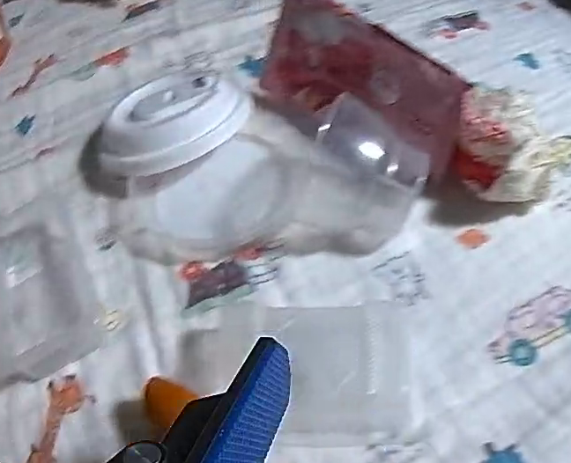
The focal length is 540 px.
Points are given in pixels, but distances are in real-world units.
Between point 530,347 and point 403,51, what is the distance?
0.151m

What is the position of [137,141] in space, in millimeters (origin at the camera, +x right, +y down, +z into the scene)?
(-79, -45, 274)

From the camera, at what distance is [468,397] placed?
0.203 metres

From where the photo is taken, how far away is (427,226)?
0.851ft

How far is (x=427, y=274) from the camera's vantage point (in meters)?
0.242

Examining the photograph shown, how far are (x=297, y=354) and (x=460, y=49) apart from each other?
24.5 centimetres

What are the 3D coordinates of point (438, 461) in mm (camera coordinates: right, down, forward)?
(54, 89, 189)

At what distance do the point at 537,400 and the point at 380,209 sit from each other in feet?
0.398

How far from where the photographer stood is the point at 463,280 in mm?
237

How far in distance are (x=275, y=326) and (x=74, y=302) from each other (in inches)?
4.05

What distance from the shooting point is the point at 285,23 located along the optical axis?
29.1 centimetres

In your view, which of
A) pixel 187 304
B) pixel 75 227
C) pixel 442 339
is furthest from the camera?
pixel 75 227

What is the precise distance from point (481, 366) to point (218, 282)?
0.124 meters

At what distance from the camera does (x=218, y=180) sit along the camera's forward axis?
0.292 meters

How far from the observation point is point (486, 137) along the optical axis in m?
0.234

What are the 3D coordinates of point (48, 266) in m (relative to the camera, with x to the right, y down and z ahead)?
(-0.128, 0.019, 0.269)

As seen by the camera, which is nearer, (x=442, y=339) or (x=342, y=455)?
(x=342, y=455)

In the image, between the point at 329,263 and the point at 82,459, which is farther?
the point at 329,263

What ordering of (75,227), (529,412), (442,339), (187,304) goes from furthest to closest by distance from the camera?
(75,227)
(187,304)
(442,339)
(529,412)

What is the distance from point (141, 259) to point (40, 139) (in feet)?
0.444

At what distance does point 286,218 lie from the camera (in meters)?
0.271

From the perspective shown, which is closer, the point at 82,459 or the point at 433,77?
the point at 82,459

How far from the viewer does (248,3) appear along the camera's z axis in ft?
1.344
